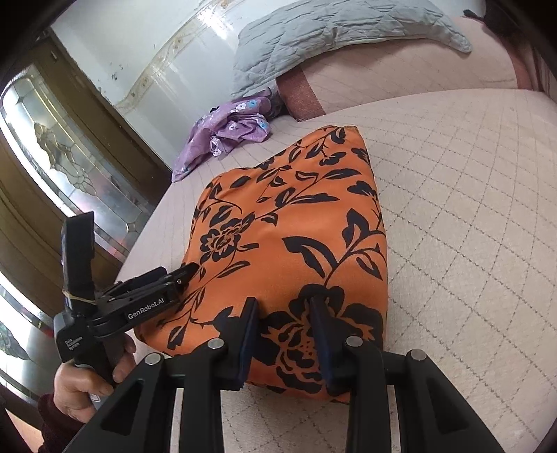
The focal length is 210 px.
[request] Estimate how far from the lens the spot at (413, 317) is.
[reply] Approx. 0.116 m
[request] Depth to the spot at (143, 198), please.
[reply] Approx. 0.886 m
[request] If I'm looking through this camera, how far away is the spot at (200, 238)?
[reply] Approx. 0.205 m
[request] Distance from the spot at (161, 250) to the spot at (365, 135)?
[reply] Approx. 0.405 m
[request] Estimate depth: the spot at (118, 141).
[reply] Approx. 0.736 m
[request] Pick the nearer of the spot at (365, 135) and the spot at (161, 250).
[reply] The spot at (365, 135)
